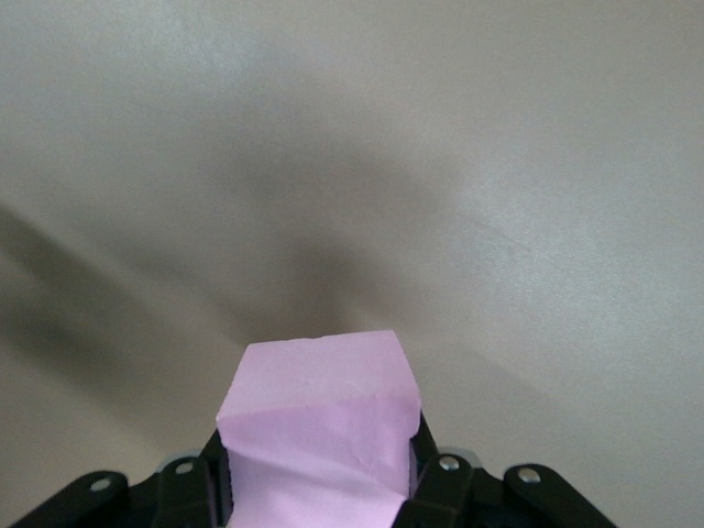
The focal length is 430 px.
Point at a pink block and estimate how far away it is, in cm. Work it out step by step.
Pixel: (319, 417)
Edge pixels: (218, 429), (417, 429)
Span in the image = 417 - 218 = 199 px
Physical span ≈ 6.0 cm
Depth = focal length * physical span / span in the image = 430 * 6.0 / 199 = 13.0 cm
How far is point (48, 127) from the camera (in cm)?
28.3
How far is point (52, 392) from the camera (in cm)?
31.2
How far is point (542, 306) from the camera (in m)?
0.25
